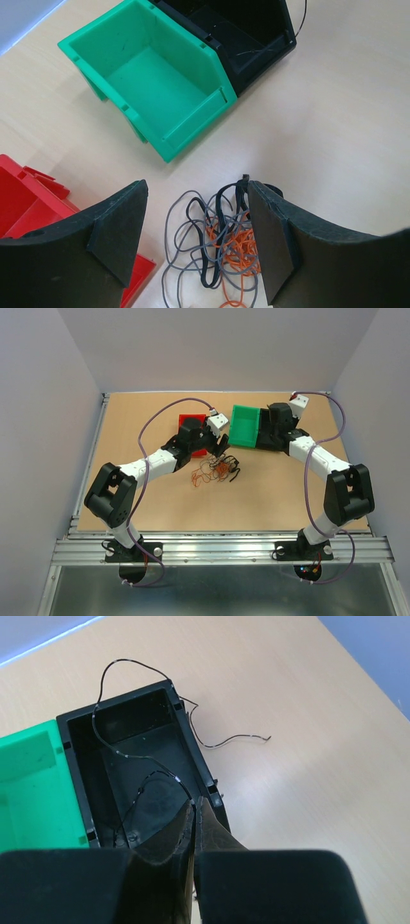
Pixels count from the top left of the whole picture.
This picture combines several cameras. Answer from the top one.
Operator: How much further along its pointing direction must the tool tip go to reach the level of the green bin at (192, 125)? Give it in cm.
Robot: About 13.1 cm.
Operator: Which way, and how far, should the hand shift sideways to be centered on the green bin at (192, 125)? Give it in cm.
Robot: 1.0 cm left, more or less.
